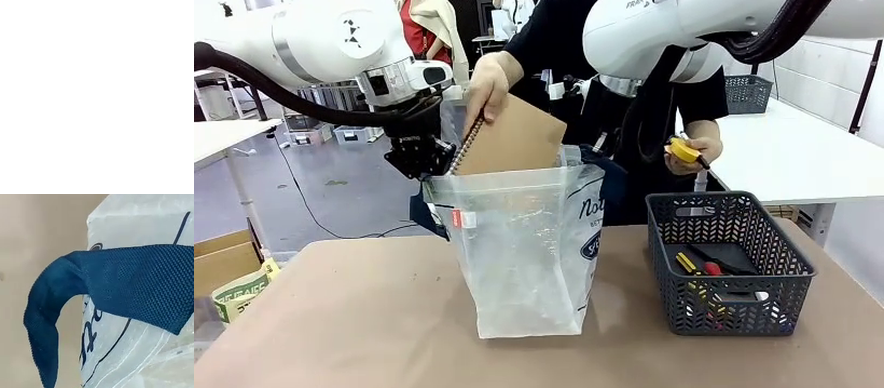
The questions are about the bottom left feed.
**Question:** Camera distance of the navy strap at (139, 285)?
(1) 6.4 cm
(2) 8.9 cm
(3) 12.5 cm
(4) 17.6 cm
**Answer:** 3

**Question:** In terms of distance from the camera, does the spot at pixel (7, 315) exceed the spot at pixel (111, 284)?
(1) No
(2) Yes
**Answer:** 2

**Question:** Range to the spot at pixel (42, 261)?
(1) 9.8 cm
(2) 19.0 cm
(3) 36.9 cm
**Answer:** 3

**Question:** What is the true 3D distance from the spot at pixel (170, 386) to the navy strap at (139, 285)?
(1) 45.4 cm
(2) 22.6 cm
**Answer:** 2

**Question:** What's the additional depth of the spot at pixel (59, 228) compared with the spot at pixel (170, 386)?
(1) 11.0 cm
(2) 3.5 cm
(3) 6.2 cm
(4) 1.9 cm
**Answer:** 3

